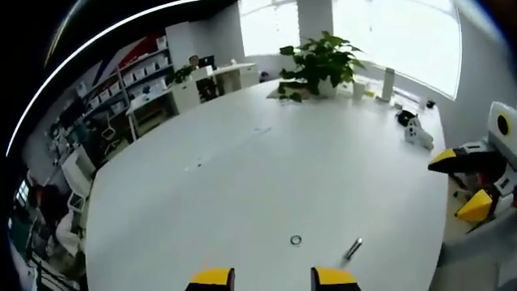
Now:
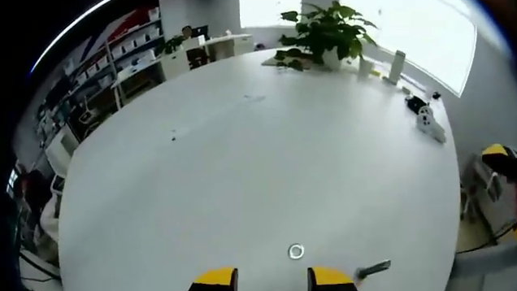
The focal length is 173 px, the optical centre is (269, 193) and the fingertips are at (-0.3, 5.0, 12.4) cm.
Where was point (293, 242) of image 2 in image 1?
[295, 235]
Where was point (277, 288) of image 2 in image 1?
[283, 268]
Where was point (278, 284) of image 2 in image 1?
[283, 265]
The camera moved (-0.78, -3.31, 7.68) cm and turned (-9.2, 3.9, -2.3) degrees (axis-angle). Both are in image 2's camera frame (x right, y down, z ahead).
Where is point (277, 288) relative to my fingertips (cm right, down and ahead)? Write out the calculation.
Match in image 1: (283, 268)
Lens distortion: too large to triangulate
Estimated depth ≈ 17.7 cm
Right of the camera ≈ 0.9 cm
Down from the camera ≈ 11.0 cm
From the fingertips = (right, down, depth) − fingertips = (0.9, 11.0, 17.7) − (-0.3, 5.0, 12.4) = (1.2, 6.0, 5.3) cm
Is that point where the fingertips would close? no
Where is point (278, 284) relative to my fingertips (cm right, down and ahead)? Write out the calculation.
Match in image 1: (283, 265)
Lens distortion: small
With the camera's turn undone = (283, 265) rotated by (9.2, -3.9, 2.3) degrees = (269, 234)
Disparity in y = 234 − 284 = -50 px
Pixels from centre = 234 − 193 = 41 px
Depth = (focal length × move down − pixels from centre × move ahead) / disparity = (173 × (-3.31) − 41 × 7.68) / (-50) = (-572.63 − 314.88) / (-50) = -887.51 / (-50) = 17.8 cm
Right of the camera ≈ 1.0 cm
Down from the camera ≈ 10.5 cm
From the fingertips = (right, down, depth) − fingertips = (1.0, 10.5, 17.8) − (-0.3, 5.0, 12.4) = (1.3, 5.5, 5.4) cm
Is that point where the fingertips would close? no
